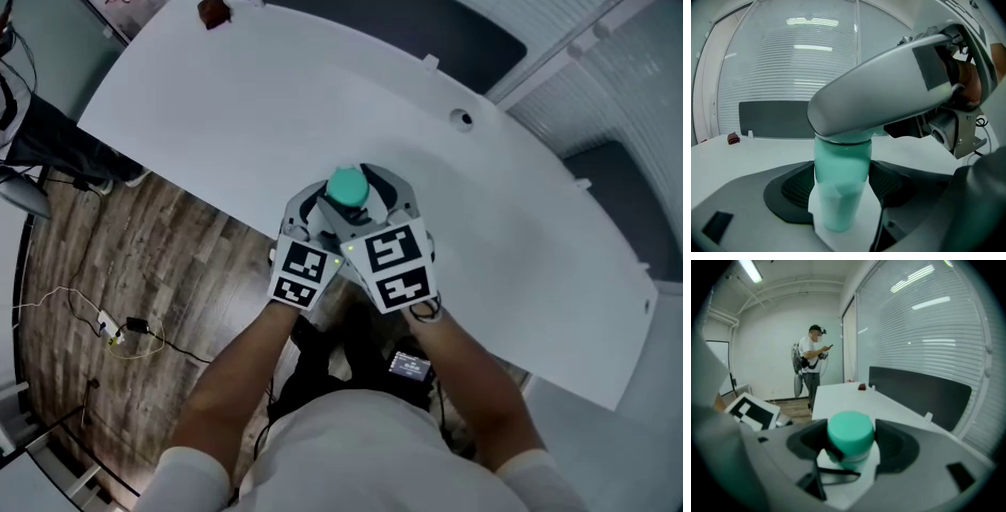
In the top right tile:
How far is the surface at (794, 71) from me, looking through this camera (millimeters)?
approx. 430 mm
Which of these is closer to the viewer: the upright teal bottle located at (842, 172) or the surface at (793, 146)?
the upright teal bottle located at (842, 172)
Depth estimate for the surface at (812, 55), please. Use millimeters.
approx. 442 mm
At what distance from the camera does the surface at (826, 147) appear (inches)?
approx. 2.5 in
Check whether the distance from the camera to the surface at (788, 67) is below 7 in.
no
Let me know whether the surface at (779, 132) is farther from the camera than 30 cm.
yes
